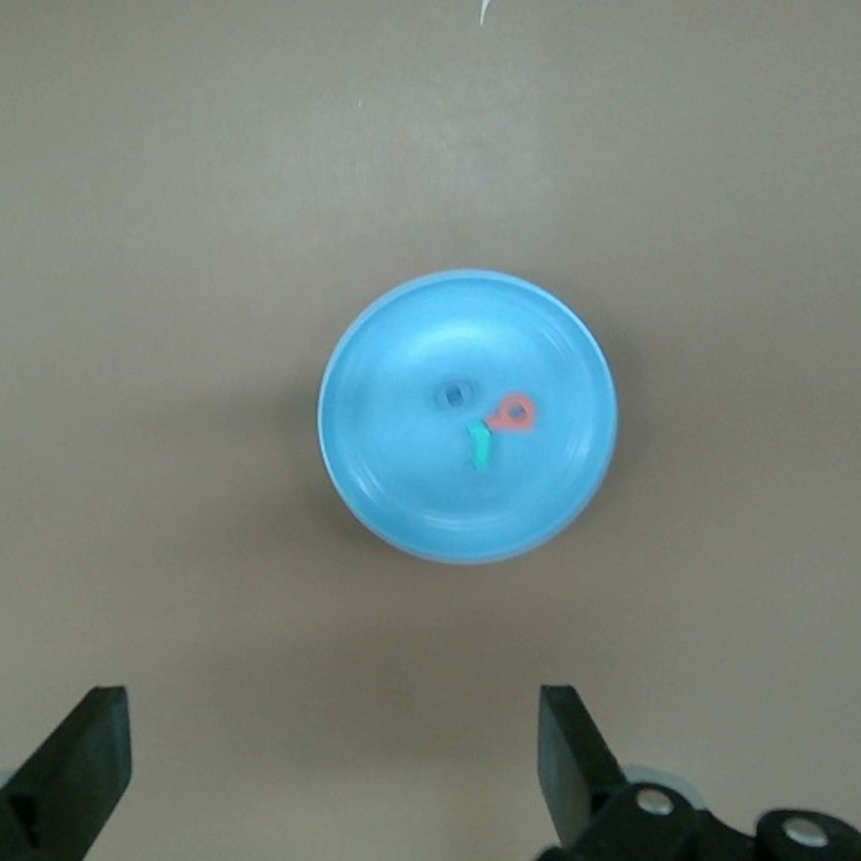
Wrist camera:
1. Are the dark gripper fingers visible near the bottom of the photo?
Yes, on both sides.
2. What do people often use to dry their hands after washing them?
A towel.
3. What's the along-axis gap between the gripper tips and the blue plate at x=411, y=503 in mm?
I'd say 329 mm.
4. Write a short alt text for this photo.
A round blue dish holding a few tiny colourful pieces sits on a plain surface, seen from above.
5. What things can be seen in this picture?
A blue dish, small red, green and dark blue pieces inside it, a beige surface, two dark gripper fingers and a bit of something white at the top edge.
